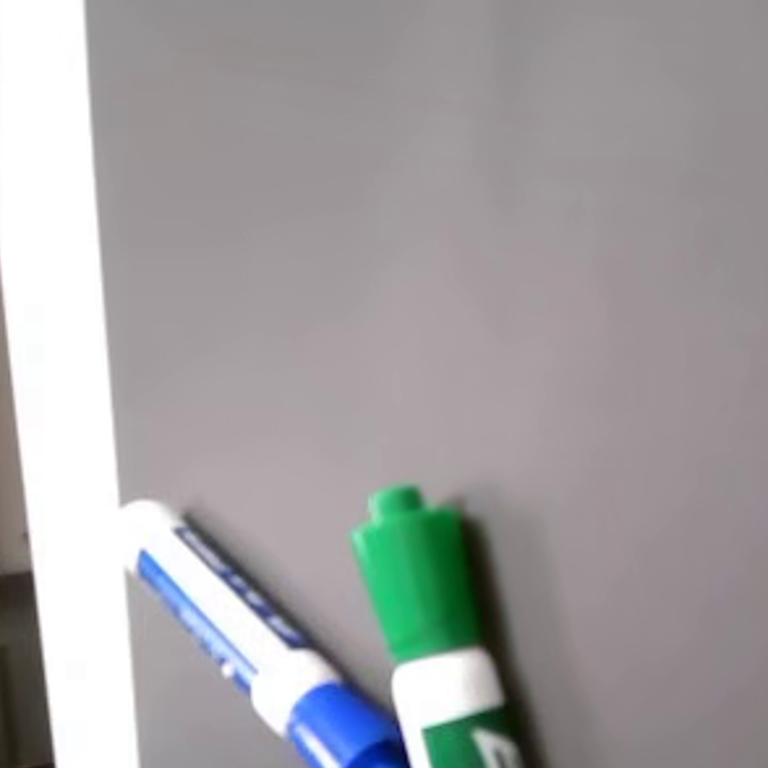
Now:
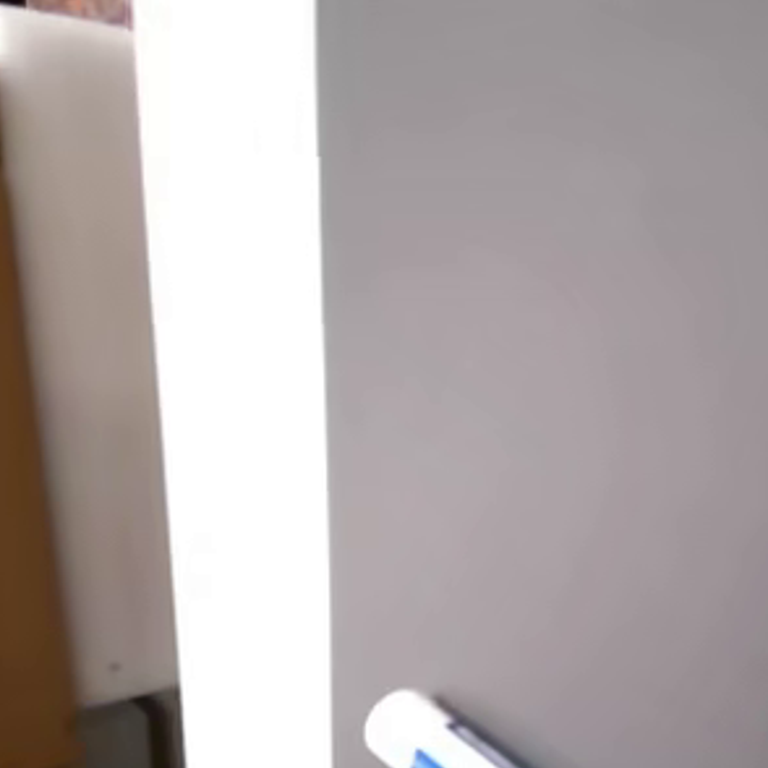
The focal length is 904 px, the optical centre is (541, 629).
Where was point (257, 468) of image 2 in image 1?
[63, 296]
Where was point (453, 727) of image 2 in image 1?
[180, 531]
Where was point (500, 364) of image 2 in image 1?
[200, 154]
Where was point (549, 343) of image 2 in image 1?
[228, 126]
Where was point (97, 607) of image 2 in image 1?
[8, 475]
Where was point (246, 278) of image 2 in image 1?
[43, 96]
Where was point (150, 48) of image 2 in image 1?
out of view
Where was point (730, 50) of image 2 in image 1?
out of view
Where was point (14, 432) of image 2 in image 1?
out of view
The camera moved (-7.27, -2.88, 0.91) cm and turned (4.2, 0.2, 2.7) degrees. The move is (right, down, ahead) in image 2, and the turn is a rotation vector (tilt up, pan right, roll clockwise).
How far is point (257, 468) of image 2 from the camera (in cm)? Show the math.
Match in image 1: (63, 296)
Lens distortion: small
With the camera's turn undone = (63, 296) rotated by (-4.2, -0.2, -2.7) degrees = (57, 391)
Parallax in x = 57 − 257 = -200 px
Pixels from centre = 57 − 541 = -484 px
Depth = (focal length × move right − pixels from centre × move ahead) ÷ parallax = (904 × (-7.27) − (-484) × 0.91) ÷ (-200) = (-6572.08 − (-440.44)) ÷ (-200) = -6131.64 ÷ (-200) = 30.7 cm
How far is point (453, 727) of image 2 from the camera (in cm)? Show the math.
Match in image 1: (180, 531)
Lens distortion: small
With the camera's turn undone = (180, 531) rotated by (-4.2, -0.2, -2.7) degrees = (175, 615)
Parallax in x = 175 − 453 = -278 px
Pixels from centre = 175 − 541 = -366 px
Depth = (focal length × move right − pixels from centre × move ahead) ÷ parallax = (904 × (-7.27) − (-366) × 0.91) ÷ (-278) = (-6572.08 − (-333.06)) ÷ (-278) = -6239.02 ÷ (-278) = 22.4 cm
